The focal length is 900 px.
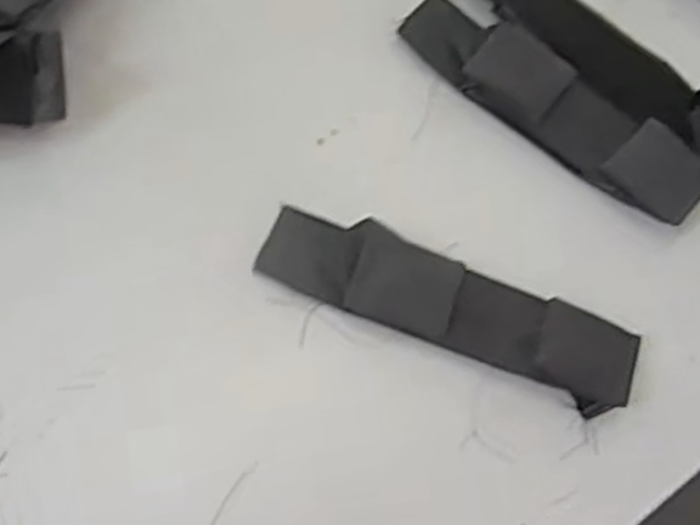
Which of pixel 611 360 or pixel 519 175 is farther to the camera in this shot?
pixel 519 175

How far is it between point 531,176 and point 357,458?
186 millimetres

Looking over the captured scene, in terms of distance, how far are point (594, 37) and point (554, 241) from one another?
150 mm

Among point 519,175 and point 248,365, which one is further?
point 519,175

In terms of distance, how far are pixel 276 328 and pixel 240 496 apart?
8.4cm

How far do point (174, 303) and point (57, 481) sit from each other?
100 mm

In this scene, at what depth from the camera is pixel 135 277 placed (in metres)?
0.455

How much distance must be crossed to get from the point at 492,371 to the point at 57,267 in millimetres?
227

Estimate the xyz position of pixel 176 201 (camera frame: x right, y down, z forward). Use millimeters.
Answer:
(-92, -33, 478)

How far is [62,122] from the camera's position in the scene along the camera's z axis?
0.489 meters

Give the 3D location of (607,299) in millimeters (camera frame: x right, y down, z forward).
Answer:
(137, 20, 477)

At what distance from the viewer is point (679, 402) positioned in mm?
469

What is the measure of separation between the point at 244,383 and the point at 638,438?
202mm

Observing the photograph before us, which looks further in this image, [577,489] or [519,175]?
[519,175]

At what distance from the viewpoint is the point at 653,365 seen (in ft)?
1.544

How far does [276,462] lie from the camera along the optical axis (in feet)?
1.414

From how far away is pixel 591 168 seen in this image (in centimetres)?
50.3

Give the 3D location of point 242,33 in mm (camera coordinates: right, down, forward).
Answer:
(-64, -136, 532)

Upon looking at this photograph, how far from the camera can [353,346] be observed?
0.452m

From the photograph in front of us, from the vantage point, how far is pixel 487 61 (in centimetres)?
51.2

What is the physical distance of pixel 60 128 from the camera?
0.488m
